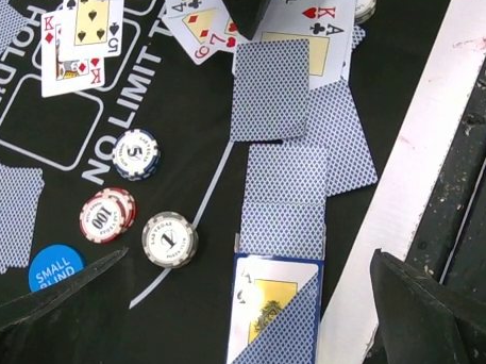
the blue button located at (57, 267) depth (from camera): 35.2cm
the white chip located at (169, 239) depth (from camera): 31.7cm
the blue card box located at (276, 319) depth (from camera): 28.9cm
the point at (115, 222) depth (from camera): 34.5cm
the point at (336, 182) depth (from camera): 32.3cm
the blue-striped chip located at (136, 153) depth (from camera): 35.2cm
